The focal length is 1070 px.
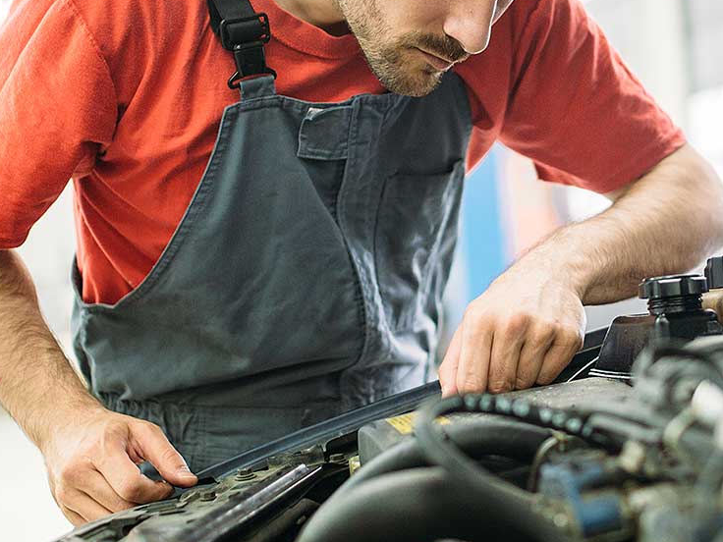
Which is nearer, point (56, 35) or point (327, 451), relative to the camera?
point (327, 451)

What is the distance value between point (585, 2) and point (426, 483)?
974 centimetres

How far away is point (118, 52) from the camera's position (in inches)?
56.6

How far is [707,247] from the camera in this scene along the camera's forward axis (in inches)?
63.9

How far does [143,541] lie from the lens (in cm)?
69

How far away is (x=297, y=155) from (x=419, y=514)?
0.96m

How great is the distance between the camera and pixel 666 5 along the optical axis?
8.54 meters

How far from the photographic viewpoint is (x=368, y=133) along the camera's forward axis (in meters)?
1.52

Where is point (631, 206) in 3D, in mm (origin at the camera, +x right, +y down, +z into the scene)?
(402, -96, 1554)

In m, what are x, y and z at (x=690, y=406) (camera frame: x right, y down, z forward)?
(0.18, 0.07, 0.56)

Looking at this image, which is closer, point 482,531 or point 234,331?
point 482,531

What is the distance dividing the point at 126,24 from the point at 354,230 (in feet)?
1.34

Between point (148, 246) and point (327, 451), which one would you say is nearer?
point (327, 451)

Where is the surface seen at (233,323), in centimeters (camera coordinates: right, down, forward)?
(-17, 7, 152)

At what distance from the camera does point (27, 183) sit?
1.41 metres

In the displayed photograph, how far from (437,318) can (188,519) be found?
108 cm

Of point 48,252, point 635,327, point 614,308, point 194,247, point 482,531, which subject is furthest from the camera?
point 48,252

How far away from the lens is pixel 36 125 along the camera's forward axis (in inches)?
55.3

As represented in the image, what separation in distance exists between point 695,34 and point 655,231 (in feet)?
24.5

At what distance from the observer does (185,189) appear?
152 centimetres

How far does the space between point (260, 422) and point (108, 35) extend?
1.85 feet

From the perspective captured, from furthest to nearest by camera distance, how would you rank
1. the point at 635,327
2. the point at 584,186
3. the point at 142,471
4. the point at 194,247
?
the point at 584,186
the point at 194,247
the point at 142,471
the point at 635,327

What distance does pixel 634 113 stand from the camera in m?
1.68
